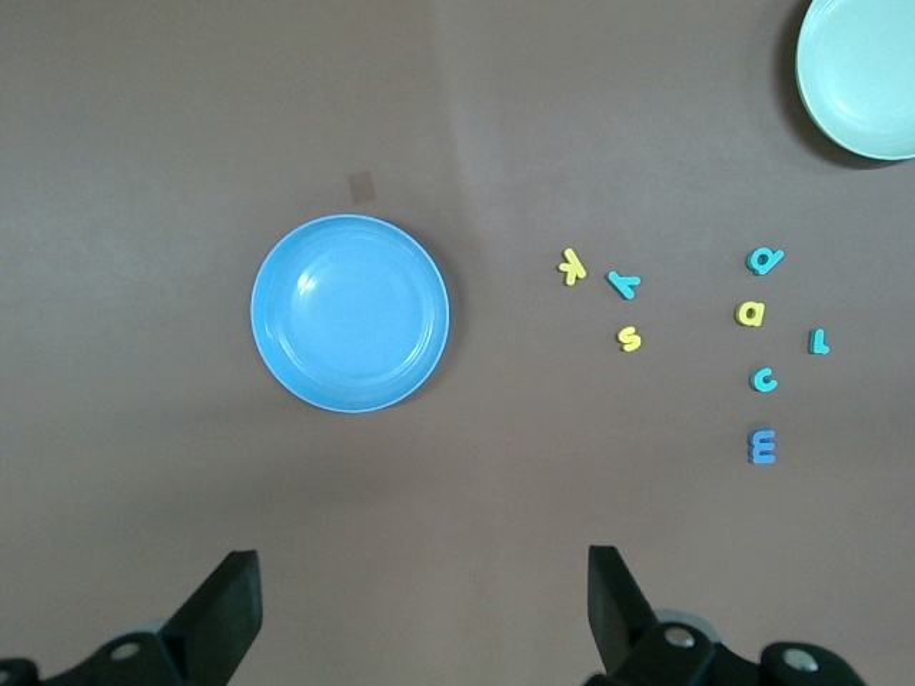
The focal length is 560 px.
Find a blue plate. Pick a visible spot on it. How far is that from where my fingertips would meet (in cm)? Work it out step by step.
Where the fingertips would meet: pixel (427, 558), depth ≈ 16.4 cm
Blue plate: pixel (350, 296), depth ≈ 56.7 cm
Forward = object depth - fingertip depth = 56.7 - 16.4 = 40.3 cm
Right of the fingertips ≈ -10.3 cm
Down from the fingertips ≈ -11.6 cm
Distance = sqrt(forward^2 + right^2 + down^2) = sqrt(40.3^2 + (-10.3)^2 + (-11.6)^2) = 43.2 cm
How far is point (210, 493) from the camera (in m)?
0.603
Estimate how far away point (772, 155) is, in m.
0.552
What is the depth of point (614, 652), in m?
0.124
